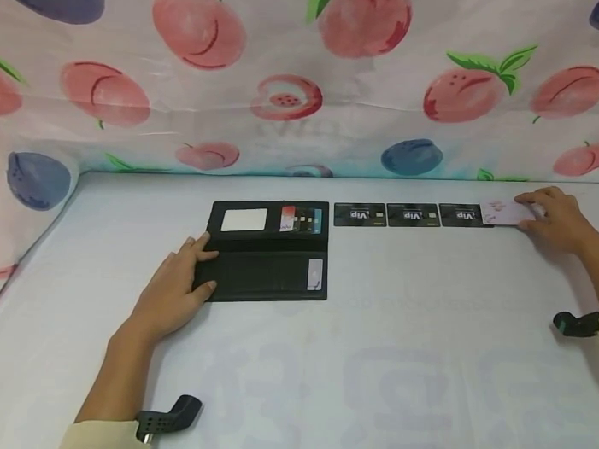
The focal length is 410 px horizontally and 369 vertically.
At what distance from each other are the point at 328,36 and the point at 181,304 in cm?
39.4

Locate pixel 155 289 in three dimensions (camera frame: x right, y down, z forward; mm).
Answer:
(-172, 88, 545)

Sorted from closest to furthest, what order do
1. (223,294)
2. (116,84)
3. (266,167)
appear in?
(116,84) < (223,294) < (266,167)

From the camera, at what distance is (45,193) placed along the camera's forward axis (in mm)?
672

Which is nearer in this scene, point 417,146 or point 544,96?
point 544,96

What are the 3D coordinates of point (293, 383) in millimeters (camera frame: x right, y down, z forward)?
(-5, 212, 512)

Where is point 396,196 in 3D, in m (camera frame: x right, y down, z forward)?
(0.167, -0.054, 0.687)

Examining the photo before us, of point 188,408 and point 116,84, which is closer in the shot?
point 188,408

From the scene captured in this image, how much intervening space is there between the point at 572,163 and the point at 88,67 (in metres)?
0.719

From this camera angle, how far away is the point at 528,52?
43.1 cm

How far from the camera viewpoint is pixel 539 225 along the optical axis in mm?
564

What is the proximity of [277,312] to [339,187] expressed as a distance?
0.868 feet

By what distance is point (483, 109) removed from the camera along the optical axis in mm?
525

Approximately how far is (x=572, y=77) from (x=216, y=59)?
45.3 cm

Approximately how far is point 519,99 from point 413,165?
203 millimetres

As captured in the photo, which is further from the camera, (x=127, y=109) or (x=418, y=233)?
(x=418, y=233)

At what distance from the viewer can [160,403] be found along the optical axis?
0.505m

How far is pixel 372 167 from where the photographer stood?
26.88 inches

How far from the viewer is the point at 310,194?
70.6cm

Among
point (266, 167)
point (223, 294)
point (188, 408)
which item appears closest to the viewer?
point (188, 408)

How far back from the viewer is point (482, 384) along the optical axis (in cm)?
48.3

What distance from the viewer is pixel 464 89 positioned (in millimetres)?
490

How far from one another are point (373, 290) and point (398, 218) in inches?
5.80
